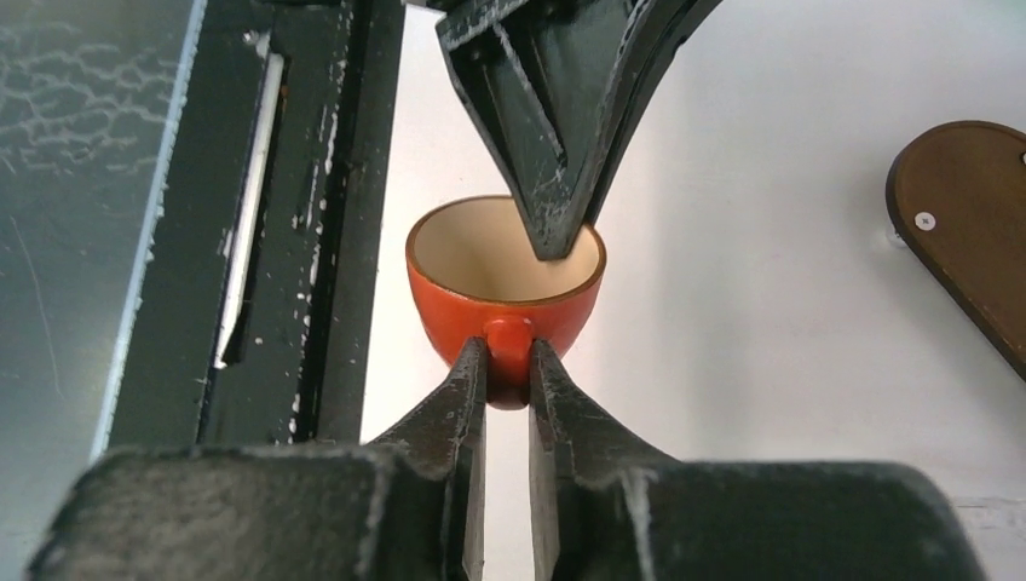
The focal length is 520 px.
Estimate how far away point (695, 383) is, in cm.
31.3
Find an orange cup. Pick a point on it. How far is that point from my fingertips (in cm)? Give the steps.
Where the fingertips would meet: pixel (511, 349), depth ≈ 14.9 cm
Orange cup: pixel (482, 279), depth ≈ 18.8 cm
Forward = object depth − fingertip depth = 18.8 − 14.9 = 3.9 cm
Right of the fingertips ≈ -1.1 cm
Down from the fingertips ≈ -2.1 cm
Straight-line distance = √(forward² + right² + down²) = √(3.9² + (-1.1)² + (-2.1)²) = 4.6 cm
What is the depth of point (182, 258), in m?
0.349
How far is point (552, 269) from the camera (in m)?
0.188
